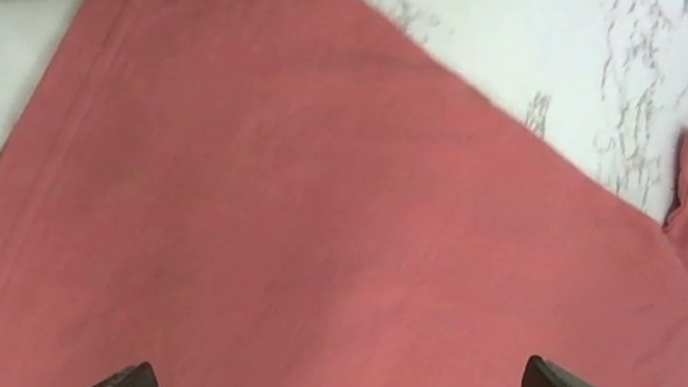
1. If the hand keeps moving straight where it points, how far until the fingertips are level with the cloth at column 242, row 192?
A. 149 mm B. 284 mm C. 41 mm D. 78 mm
A.
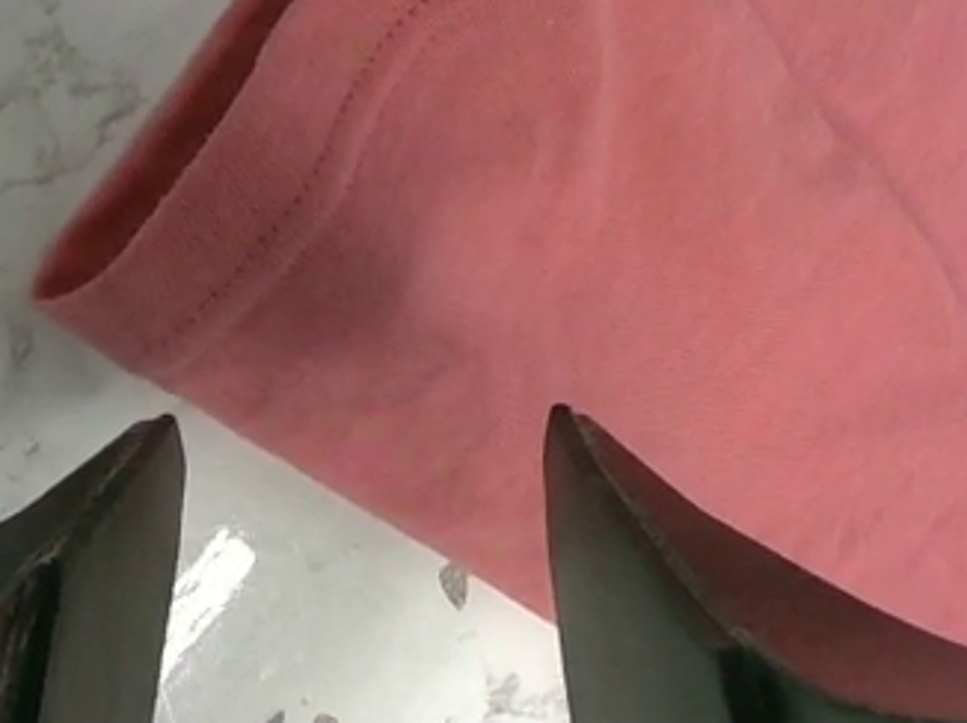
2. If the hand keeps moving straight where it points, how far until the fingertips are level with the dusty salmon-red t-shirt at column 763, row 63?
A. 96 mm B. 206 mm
A.
